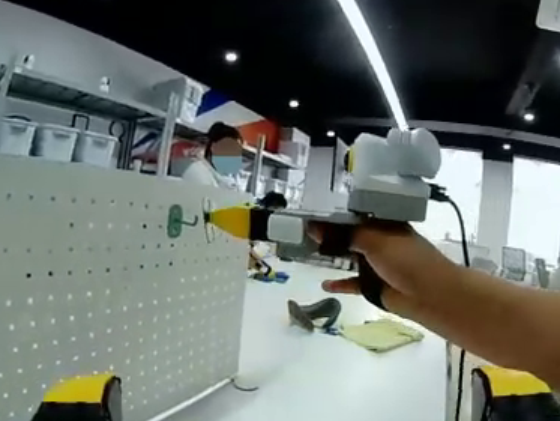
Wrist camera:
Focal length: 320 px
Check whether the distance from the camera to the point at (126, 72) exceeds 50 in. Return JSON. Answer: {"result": true}
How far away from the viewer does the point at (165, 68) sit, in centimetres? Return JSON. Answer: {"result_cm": 317.2}
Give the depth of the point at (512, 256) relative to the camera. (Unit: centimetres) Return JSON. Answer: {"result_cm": 364.3}
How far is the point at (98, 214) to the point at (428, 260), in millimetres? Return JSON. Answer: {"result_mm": 327}
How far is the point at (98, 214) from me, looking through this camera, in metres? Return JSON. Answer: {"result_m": 0.311}
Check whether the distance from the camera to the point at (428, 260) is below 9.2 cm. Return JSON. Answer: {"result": false}
